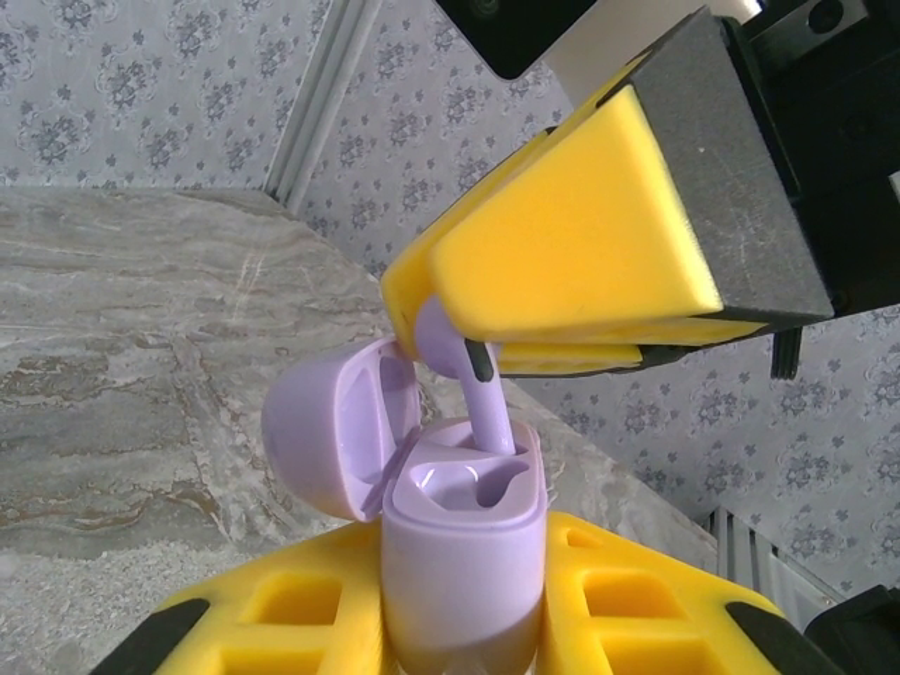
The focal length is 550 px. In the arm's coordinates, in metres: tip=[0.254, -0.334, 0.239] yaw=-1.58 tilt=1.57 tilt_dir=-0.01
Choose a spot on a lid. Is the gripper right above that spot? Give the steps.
Lid: pixel (335, 429)
Going straight down, the gripper lands at: (464, 545)
Gap right in the image: about -0.030 m
Gap up in the image: about -0.015 m (measured in the arm's xy plane; from this camera angle, the point appears above the landing spot)
Image right, in the arm's axes = (cos(yaw), sin(yaw)) = (cos(-1.58), sin(-1.58)) = (-0.009, -1.000)
Image up, in the arm's axes = (-sin(yaw), cos(yaw)) = (1.000, -0.009)
Move = gap right * image right + gap up * image up = -0.030 * (-0.009, -1.000) + (-0.015) * (1.000, -0.009) = (-0.015, 0.030) m
New position = tip + move = (0.254, -0.334) + (-0.015, 0.030) = (0.239, -0.304) m
Distance to move = sqrt((-0.015)^2 + 0.030^2) = 0.034 m
Lined up (within 0.02 m)? 0.034 >= 0.02, so no
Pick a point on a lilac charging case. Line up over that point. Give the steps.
Lilac charging case: pixel (461, 556)
Going straight down, the gripper lands at: (464, 545)
Gap right in the image: about -0.012 m
Gap up in the image: about -0.025 m
Image right, in the arm's axes = (cos(yaw), sin(yaw)) = (cos(-1.58), sin(-1.58)) = (-0.009, -1.000)
Image up, in the arm's axes = (-sin(yaw), cos(yaw)) = (1.000, -0.009)
Move = gap right * image right + gap up * image up = -0.012 * (-0.009, -1.000) + (-0.025) * (1.000, -0.009) = (-0.025, 0.012) m
New position = tip + move = (0.254, -0.334) + (-0.025, 0.012) = (0.229, -0.322) m
Distance to move = sqrt((-0.025)^2 + 0.012^2) = 0.028 m
Lined up before moving (within 0.02 m)? 0.028 >= 0.02, so no
